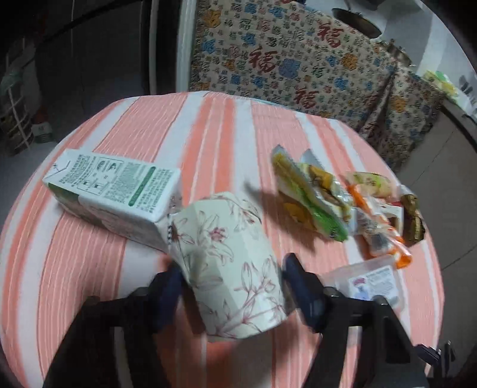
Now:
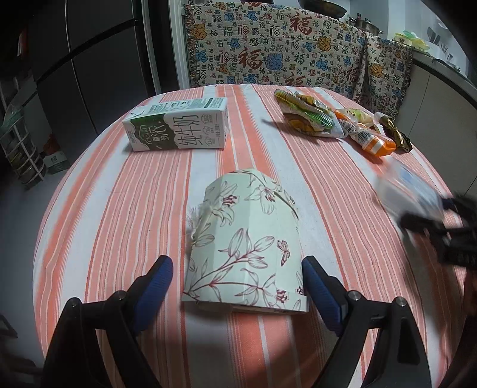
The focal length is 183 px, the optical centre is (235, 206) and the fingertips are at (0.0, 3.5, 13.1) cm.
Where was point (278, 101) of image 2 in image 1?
[275, 170]
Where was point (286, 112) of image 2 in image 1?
[284, 192]
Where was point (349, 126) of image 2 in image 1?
[366, 221]
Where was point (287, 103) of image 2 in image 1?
[289, 181]
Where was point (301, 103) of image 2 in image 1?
[311, 190]
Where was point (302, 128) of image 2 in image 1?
[300, 219]
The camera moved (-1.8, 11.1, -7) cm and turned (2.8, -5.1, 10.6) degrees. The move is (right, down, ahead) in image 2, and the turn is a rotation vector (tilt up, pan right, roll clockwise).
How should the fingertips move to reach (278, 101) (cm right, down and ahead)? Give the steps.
In image 1: (275, 170)
Lens distortion: too large to triangulate
Depth by eye ≈ 21.3 cm
Right of the camera ≈ 5.8 cm
Down from the camera ≈ -14.0 cm
Offset = (right, down, depth) - fingertips = (5.8, -14.0, 21.3) - (0.0, 3.5, 13.1) = (5.8, -17.5, 8.2) cm
Between the fingers? no
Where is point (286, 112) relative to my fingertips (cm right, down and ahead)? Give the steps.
In image 1: (284, 192)
Lens distortion: too large to triangulate
Depth by eye ≈ 21.5 cm
Right of the camera ≈ 6.9 cm
Down from the camera ≈ -12.5 cm
Offset = (right, down, depth) - fingertips = (6.9, -12.5, 21.5) - (0.0, 3.5, 13.1) = (6.9, -16.0, 8.4) cm
Between the fingers? no
